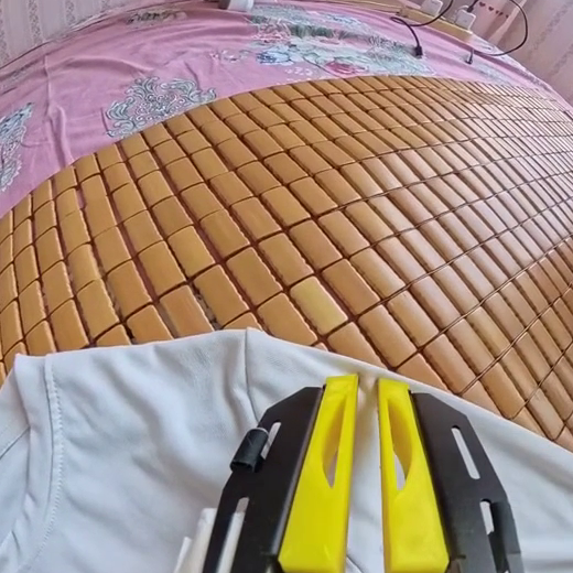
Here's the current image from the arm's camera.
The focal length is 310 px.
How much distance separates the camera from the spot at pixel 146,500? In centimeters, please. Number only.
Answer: 17.2
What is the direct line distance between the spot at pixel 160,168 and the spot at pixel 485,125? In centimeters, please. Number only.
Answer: 52.9
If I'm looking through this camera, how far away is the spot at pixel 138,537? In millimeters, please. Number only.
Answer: 159
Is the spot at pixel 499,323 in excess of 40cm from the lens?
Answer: no
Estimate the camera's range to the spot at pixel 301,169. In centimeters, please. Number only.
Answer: 35.0
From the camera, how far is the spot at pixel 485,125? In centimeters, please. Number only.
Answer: 47.1
